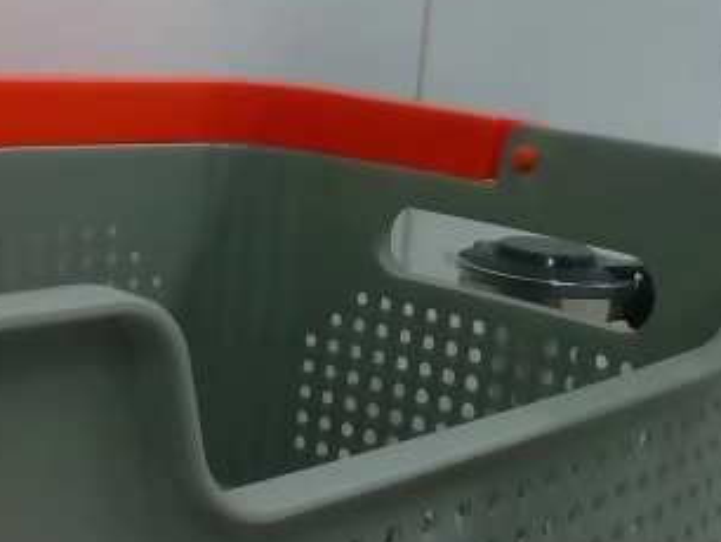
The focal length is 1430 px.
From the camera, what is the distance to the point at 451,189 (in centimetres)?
50.9

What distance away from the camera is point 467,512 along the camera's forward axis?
27.4cm

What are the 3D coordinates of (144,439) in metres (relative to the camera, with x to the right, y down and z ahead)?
(-0.030, 0.024, 0.205)

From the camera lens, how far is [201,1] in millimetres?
577

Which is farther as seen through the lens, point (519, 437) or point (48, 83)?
point (48, 83)

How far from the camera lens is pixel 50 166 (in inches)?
19.31

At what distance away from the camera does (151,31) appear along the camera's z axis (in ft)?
1.835

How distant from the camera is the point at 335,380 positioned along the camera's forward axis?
0.540m

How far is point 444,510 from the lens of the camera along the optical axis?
0.267 m

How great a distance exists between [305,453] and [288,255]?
0.076 metres

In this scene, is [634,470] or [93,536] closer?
[93,536]

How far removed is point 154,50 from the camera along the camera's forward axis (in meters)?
0.562

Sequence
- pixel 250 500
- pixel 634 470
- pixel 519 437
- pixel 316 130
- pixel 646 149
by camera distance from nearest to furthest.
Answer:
pixel 250 500 < pixel 519 437 < pixel 634 470 < pixel 646 149 < pixel 316 130

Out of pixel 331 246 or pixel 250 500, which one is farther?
pixel 331 246

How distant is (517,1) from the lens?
0.759 metres

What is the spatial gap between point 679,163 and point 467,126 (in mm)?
87

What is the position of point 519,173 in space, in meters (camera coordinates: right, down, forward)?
(0.055, -0.034, 0.491)

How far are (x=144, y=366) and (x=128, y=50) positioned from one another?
14.60 inches

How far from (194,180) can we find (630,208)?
16.7 cm

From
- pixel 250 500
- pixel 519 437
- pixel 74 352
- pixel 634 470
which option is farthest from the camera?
pixel 634 470

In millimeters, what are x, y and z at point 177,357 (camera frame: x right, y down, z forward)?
(-25, 12, 198)

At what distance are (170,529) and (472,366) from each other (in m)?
0.303

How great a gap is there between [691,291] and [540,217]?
63 mm
